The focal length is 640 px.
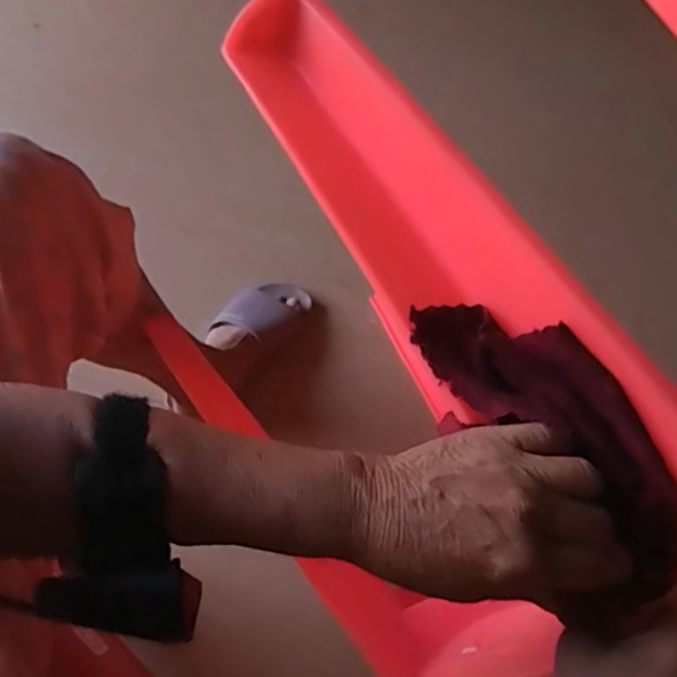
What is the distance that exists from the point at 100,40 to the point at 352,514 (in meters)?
1.15

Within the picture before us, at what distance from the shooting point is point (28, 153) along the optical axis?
45.9cm

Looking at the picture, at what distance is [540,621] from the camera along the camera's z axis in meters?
0.38

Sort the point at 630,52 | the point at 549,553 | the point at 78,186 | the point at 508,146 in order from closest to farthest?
1. the point at 549,553
2. the point at 78,186
3. the point at 630,52
4. the point at 508,146

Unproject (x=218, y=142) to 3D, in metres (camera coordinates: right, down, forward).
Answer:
(-0.179, -0.290, 0.975)

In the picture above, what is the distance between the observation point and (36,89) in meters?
1.17

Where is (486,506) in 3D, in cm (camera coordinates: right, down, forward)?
(6.5, 7.5, 27.9)

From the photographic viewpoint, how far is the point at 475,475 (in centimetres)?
29.0

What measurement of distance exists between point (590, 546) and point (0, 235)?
1.316 ft

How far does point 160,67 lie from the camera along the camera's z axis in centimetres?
110.5

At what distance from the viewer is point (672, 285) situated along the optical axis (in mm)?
1058

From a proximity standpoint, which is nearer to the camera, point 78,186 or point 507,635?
point 507,635

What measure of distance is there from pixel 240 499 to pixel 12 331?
0.827 ft

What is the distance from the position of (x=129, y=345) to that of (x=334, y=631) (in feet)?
1.58

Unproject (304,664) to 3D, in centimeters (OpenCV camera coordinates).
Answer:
(-4.5, 43.5, 82.9)

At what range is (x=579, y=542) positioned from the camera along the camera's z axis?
0.28 metres

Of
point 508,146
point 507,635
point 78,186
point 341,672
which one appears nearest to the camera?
point 507,635

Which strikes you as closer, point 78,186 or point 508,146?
point 78,186

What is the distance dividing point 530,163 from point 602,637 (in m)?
0.97

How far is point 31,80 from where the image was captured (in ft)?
3.84

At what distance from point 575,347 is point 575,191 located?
0.87m

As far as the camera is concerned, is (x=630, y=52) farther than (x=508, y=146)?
No

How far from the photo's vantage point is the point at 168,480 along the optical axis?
0.28m
